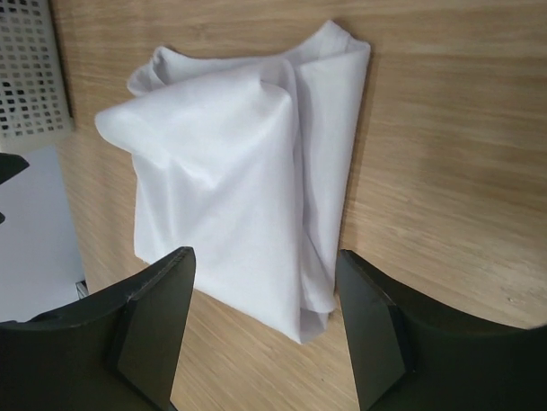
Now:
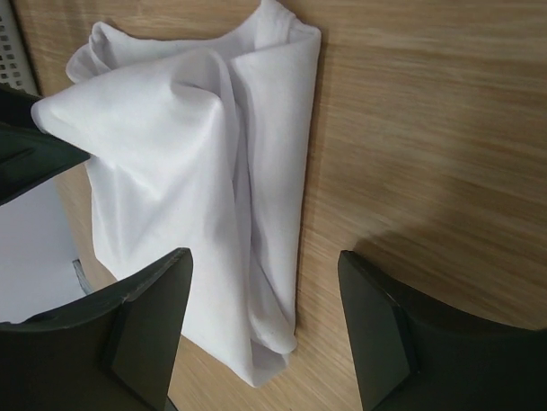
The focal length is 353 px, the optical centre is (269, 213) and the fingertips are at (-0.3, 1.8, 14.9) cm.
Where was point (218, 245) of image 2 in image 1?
[280, 215]
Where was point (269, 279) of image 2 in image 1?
[316, 246]
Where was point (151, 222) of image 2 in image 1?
[209, 205]
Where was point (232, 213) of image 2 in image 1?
[293, 188]
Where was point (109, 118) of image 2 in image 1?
[183, 116]
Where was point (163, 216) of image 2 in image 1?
[223, 198]
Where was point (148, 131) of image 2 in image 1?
[222, 124]
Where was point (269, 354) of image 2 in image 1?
[310, 319]
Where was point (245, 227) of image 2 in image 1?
[300, 201]
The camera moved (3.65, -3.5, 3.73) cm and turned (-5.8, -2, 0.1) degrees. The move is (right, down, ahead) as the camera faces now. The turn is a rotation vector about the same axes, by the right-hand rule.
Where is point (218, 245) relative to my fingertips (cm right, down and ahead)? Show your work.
In image 1: (280, 215)
Lens distortion: small
Without the rotation = (280, 215) rotated by (5.8, 2, -0.1) degrees = (292, 179)
Shift in x = 292 - 218 = 74 px
Pixels from centre = 292 - 269 = 23 px
Depth = (focal length * move right - pixels from centre * move ahead) / shift = (353 * 3.65 - 23 * 3.73) / 74 = (1288.45 - 85.79) / 74 = 1202.66 / 74 = 16.3 cm
Right of the camera = (x - centre x) * depth / focal length = (218 - 269) * 16.3 / 353 = -2.4 cm
Down from the camera = (y - centre y) * depth / focal length = (245 - 213) * 16.3 / 353 = 1.5 cm
From the fingertips = (right, down, depth) - fingertips = (-2.4, 1.5, 16.3) - (-0.3, 1.8, 14.9) = (-2.1, -0.3, 1.4) cm
Is that point where the fingertips would close? maybe
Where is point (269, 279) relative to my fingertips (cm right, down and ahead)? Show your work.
In image 1: (316, 246)
Lens distortion: small
Without the rotation = (316, 246) rotated by (5.8, 2, -0.1) degrees = (328, 210)
Shift in y = 210 - 279 = -69 px
Pixels from centre = 210 - 213 = -3 px
Depth = (focal length * move down - pixels from centre * move ahead) / shift = (353 * (-3.5) - (-3) * 3.73) / (-69) = (-1235.5 - (-11.19)) / (-69) = -1224.31 / (-69) = 17.7 cm
Right of the camera = (x - centre x) * depth / focal length = (269 - 269) * 17.7 / 353 = 0.0 cm
Down from the camera = (y - centre y) * depth / focal length = (279 - 213) * 17.7 / 353 = 3.3 cm
From the fingertips = (right, down, depth) - fingertips = (0.0, 3.3, 17.7) - (-0.3, 1.8, 14.9) = (0.3, 1.5, 2.8) cm
Is that point where the fingertips would close? no
